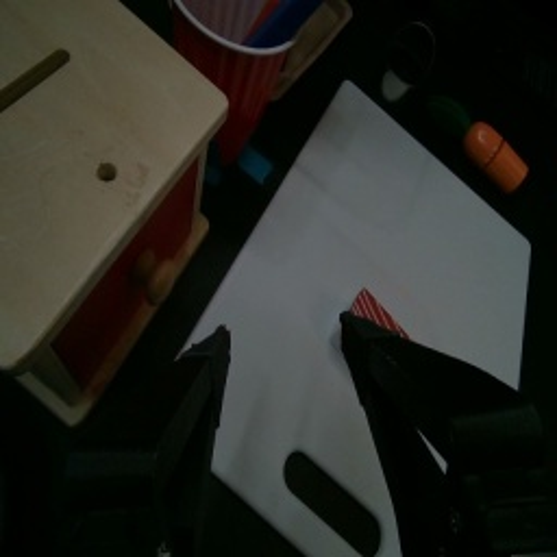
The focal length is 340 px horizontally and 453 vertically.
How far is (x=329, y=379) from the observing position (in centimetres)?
27.4

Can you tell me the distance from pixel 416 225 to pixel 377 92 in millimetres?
145

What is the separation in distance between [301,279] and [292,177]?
0.083m

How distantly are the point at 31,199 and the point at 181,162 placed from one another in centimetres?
6.5

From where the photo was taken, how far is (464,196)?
1.309ft

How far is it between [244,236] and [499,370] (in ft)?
0.862

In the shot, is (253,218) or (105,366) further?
(253,218)

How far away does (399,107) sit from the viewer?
1.381ft

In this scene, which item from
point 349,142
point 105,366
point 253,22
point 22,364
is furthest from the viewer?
point 349,142

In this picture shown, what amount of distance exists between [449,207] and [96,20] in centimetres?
35.7

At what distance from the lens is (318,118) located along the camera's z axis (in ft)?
1.228

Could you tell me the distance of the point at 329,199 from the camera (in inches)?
13.32

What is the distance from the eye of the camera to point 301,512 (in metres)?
0.235

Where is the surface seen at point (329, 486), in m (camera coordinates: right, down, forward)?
(0.036, 0.112, 0.246)

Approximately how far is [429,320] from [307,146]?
177mm

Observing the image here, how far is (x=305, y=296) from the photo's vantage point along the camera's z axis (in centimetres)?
29.4

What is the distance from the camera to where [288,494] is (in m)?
0.237

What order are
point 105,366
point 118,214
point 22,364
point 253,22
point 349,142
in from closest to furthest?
point 22,364 < point 118,214 < point 105,366 < point 253,22 < point 349,142

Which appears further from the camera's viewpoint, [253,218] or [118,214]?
[253,218]

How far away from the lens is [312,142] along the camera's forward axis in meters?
0.357

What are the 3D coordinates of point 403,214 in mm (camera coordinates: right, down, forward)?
(131, -53, 360)

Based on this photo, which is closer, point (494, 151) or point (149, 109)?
point (149, 109)

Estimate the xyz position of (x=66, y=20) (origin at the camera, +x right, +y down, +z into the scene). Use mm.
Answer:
(-113, -104, 180)
